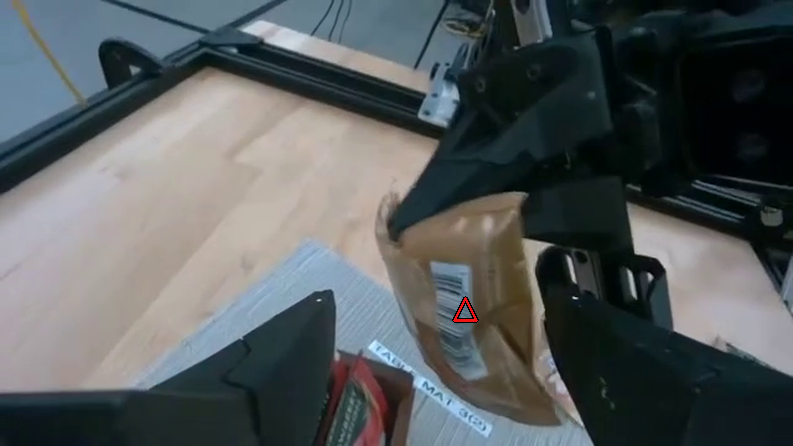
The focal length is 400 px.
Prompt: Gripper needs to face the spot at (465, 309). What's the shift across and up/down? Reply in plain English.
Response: 8 mm to the right and 5 mm down, roughly.

